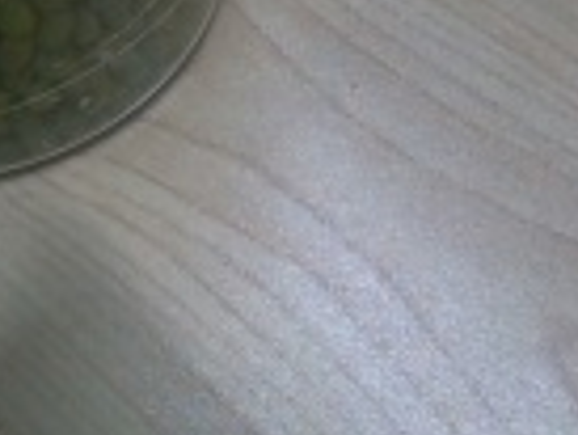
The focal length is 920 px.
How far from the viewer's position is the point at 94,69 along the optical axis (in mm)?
110

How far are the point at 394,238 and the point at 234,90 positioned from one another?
0.030 meters

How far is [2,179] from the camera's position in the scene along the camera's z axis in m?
0.120

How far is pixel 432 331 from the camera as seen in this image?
109 mm

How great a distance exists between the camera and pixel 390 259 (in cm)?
11.3

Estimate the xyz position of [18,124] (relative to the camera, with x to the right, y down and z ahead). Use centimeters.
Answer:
(-3.2, -1.1, 11.2)

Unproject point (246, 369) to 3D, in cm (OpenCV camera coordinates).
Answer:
(-0.5, 1.8, 10.9)

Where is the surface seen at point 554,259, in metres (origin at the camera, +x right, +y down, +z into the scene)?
(0.033, 0.005, 0.112)

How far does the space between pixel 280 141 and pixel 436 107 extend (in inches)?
0.84

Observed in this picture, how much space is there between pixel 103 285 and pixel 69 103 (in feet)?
0.074

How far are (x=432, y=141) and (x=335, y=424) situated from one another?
3.9 centimetres

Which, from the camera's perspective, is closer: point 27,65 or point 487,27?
point 27,65

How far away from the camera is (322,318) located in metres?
0.111

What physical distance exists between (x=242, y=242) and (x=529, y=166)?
38mm

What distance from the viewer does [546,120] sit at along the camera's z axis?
0.394 feet

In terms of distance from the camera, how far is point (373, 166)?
0.118 metres

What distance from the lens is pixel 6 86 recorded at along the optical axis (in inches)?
4.18

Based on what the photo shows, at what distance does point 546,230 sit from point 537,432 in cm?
2.5

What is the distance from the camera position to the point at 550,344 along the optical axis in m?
0.108
